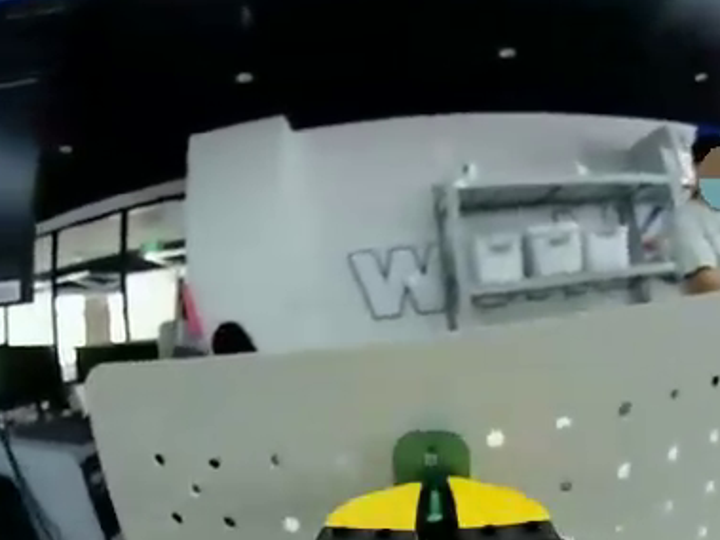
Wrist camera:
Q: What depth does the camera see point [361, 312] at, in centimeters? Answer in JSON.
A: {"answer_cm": 260}
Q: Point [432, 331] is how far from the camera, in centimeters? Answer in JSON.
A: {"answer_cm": 252}
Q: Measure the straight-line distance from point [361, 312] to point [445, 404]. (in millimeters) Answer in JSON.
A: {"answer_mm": 2481}
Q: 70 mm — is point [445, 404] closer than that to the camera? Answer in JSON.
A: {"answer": false}
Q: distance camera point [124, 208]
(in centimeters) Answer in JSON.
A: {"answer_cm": 344}
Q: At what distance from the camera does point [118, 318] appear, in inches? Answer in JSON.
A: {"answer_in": 128}
